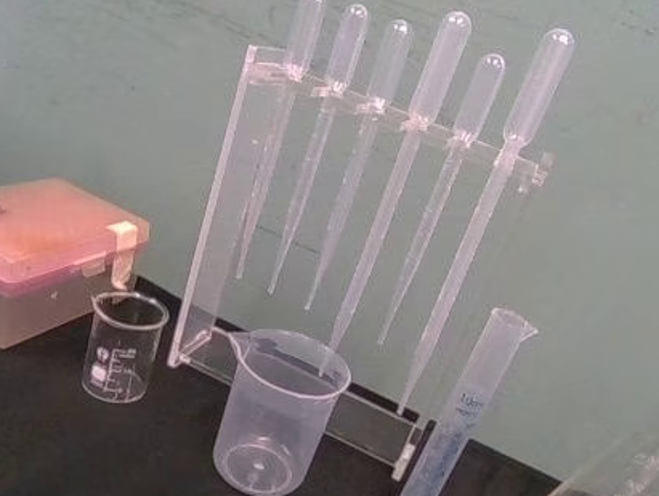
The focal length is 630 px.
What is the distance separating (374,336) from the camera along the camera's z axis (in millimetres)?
663

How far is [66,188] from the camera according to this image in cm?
43.4

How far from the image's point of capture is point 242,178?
0.351 meters

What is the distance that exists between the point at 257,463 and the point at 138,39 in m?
0.554

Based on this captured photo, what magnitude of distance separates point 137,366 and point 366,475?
139mm

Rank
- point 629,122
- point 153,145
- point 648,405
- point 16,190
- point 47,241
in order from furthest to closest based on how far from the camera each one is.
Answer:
point 153,145 → point 648,405 → point 629,122 → point 16,190 → point 47,241

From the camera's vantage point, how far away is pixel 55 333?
0.372m

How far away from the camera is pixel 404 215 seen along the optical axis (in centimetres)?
63.2

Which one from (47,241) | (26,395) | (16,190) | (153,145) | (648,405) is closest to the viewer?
(26,395)

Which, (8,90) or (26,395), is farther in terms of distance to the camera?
(8,90)

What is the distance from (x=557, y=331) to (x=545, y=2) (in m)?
0.301

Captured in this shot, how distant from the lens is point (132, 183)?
753mm

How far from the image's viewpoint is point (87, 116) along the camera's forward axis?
2.473 ft

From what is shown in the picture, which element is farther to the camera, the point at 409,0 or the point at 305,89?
the point at 409,0

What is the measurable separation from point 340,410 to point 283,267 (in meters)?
0.308

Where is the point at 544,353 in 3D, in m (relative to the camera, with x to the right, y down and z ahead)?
(0.217, 0.107, 0.628)

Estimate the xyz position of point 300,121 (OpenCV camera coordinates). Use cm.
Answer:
(-3.0, -12.9, 66.6)

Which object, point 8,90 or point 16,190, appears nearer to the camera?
point 16,190

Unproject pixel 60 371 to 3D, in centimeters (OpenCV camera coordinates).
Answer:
(-14.8, 6.8, 34.2)

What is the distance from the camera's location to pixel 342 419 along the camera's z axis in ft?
1.255

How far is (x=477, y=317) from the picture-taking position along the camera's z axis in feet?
2.083

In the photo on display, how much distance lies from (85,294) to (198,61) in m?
0.376

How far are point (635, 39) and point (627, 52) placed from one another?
11 mm
